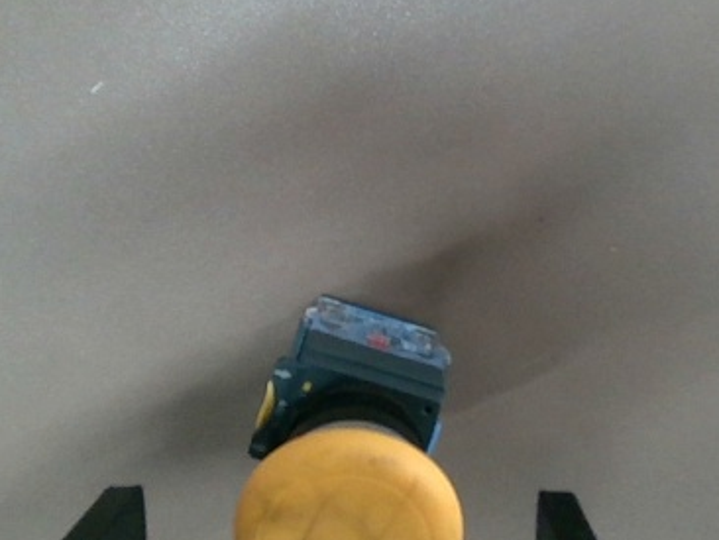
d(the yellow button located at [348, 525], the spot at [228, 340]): 8.4 centimetres
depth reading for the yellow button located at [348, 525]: 12.6 centimetres
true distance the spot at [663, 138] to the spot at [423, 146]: 5.9 centimetres
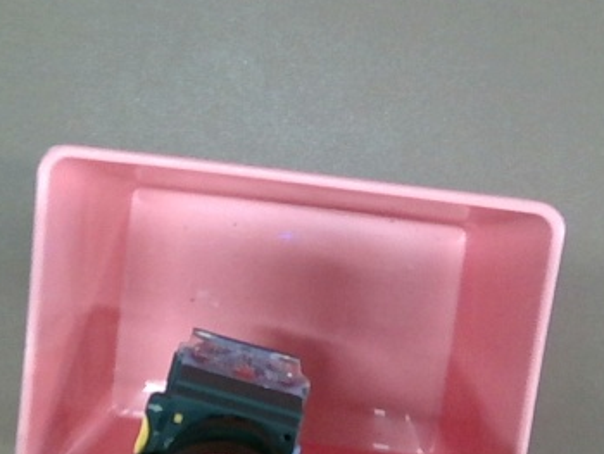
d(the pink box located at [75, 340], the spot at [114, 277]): 3.6 centimetres
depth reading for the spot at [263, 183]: 20.1 centimetres
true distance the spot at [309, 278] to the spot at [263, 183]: 6.1 centimetres
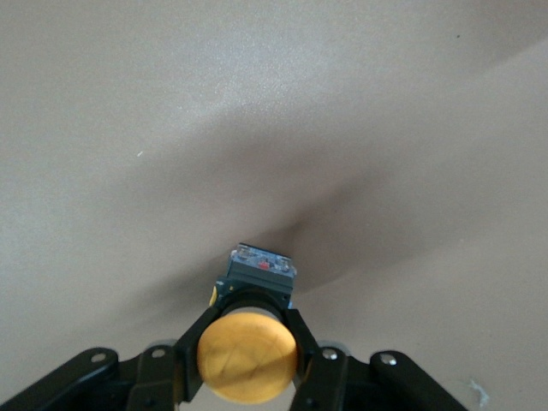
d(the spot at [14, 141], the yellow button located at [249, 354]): 16.8 centimetres
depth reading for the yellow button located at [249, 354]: 12.1 centimetres
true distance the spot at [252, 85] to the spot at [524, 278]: 19.9 centimetres
